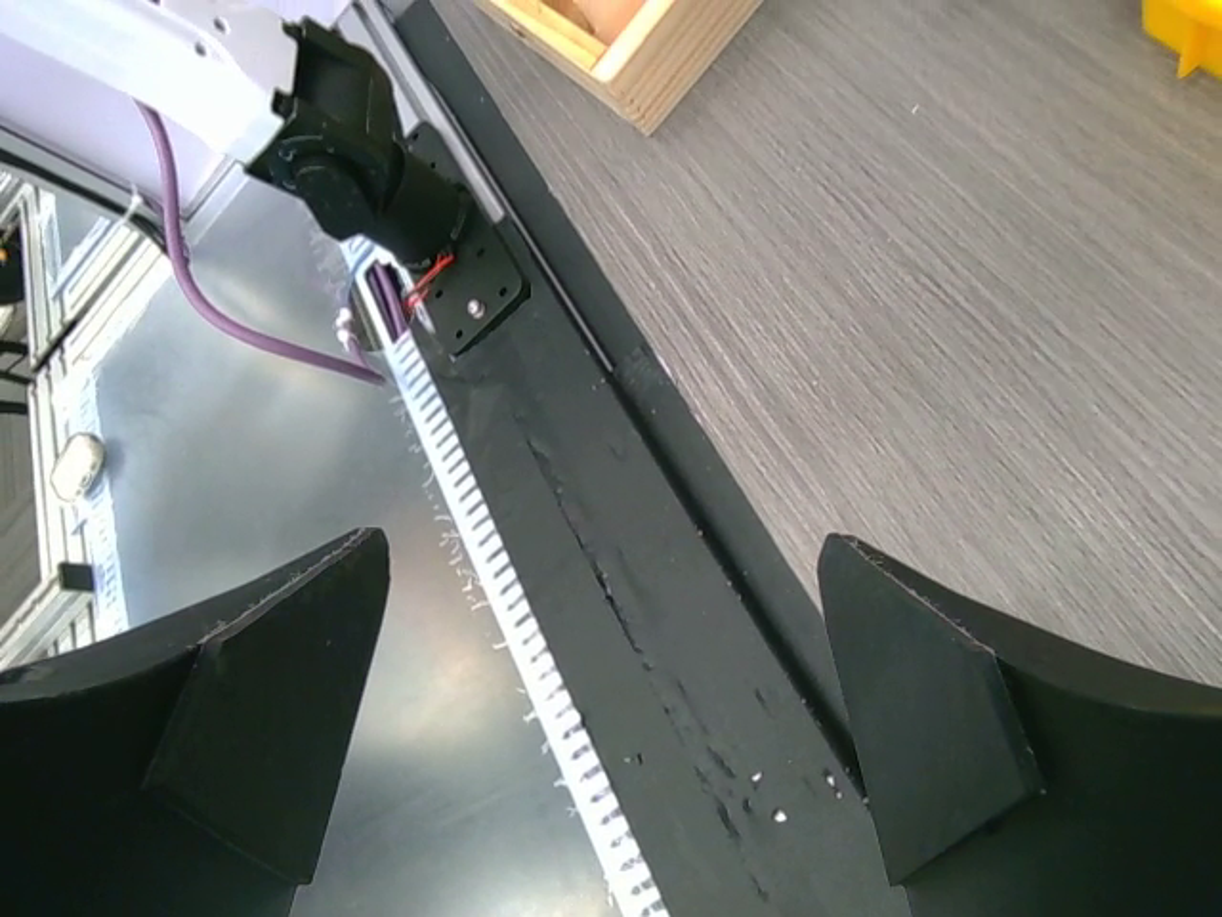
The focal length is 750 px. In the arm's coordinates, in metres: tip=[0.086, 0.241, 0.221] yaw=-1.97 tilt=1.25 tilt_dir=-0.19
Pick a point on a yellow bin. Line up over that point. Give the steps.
Yellow bin: pixel (1190, 29)
Spot straight below the gripper: (863, 630)
Gap right in the picture ≈ 0.149 m
Gap up in the picture ≈ 0.212 m
Picture right, in the arm's axes = (cos(yaw), sin(yaw)) = (cos(-1.97), sin(-1.97)) = (-0.389, -0.921)
Picture up, in the arm's axes = (-sin(yaw), cos(yaw)) = (0.921, -0.389)
Move = gap right × picture right + gap up × picture up = 0.149 × (-0.389, -0.921) + 0.212 × (0.921, -0.389) = (0.137, -0.220) m
Target = tip + move = (0.086, 0.241) + (0.137, -0.220) = (0.223, 0.021) m
Length of the move = √(0.137² + (-0.220)²) = 0.259 m
Lined up before moving (within 0.02 m)? 0.259 ≥ 0.02, so no
